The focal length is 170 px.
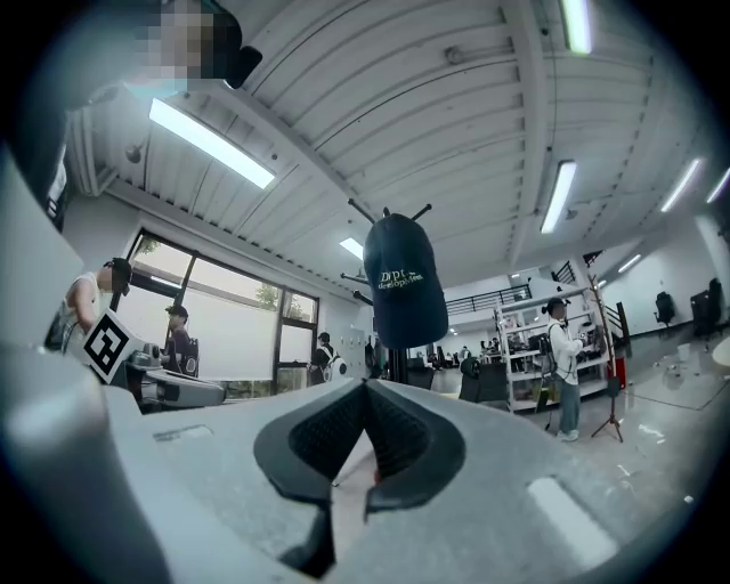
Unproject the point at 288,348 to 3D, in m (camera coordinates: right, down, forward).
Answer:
(-1.545, 1.049, 3.095)

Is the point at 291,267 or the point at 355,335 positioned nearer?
the point at 291,267

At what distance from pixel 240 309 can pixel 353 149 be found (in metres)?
2.830

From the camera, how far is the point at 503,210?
1830 mm

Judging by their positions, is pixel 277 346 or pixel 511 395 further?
pixel 277 346

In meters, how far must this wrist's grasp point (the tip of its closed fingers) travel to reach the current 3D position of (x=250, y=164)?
1.635

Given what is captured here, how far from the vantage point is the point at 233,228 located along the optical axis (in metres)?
2.058

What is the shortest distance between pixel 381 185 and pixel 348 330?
9.157 ft

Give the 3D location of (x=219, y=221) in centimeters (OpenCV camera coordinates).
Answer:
(-209.0, -102.7, 188.5)

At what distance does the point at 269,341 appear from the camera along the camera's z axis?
2845 mm

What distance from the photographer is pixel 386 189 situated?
67.14 inches

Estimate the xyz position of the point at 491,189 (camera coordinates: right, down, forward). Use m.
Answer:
(1.436, -1.220, 1.572)

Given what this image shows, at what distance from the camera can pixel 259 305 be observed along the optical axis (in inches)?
111.17

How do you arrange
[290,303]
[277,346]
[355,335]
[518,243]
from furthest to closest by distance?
1. [355,335]
2. [290,303]
3. [277,346]
4. [518,243]

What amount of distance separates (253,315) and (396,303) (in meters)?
3.211

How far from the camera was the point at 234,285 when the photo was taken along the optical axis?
8.154ft

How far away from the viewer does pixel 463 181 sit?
1.535 metres

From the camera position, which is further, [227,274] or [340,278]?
[340,278]

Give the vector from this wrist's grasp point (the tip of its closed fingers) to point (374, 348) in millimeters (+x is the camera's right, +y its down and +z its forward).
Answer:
(197, 1403, 4413)

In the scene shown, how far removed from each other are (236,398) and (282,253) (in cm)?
254.7

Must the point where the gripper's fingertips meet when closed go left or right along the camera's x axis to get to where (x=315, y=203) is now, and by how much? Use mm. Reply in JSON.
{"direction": "left", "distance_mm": 606}

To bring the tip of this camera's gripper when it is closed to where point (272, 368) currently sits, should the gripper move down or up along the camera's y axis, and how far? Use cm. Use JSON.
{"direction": "down", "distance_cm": 129.4}

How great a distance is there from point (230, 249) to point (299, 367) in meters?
2.493

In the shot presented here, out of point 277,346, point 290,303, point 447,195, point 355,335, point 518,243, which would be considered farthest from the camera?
point 355,335

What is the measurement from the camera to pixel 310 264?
3.140 metres

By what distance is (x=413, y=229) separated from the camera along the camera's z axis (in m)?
0.305

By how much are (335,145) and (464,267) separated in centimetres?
321.1
